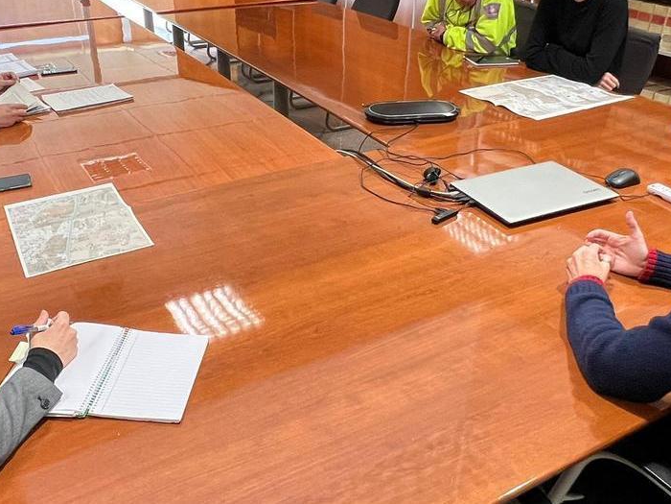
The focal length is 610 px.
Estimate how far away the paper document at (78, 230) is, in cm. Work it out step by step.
Opposite edges: (13, 242), (133, 212)
Actual size ≈ 28.2 cm
Apparent size = sqrt((133 - 13)^2 + (242 - 212)^2) = 124 px
Distance from the camera = focal length * actual size / apparent size = 610 * 28.2 / 124 = 138.7 cm
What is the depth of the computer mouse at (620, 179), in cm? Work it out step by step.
Opposite edges: (605, 183), (639, 175)
Actual size ≈ 9.2 cm
Apparent size = sqrt((639 - 605)^2 + (183 - 175)^2) = 35 px
Distance from the camera = focal length * actual size / apparent size = 610 * 9.2 / 35 = 160.3 cm
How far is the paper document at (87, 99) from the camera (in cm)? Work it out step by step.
Opposite edges: (46, 105), (127, 92)
Actual size ≈ 30.1 cm
Apparent size = sqrt((127 - 46)^2 + (105 - 92)^2) = 82 px
Distance from the camera = focal length * actual size / apparent size = 610 * 30.1 / 82 = 223.9 cm
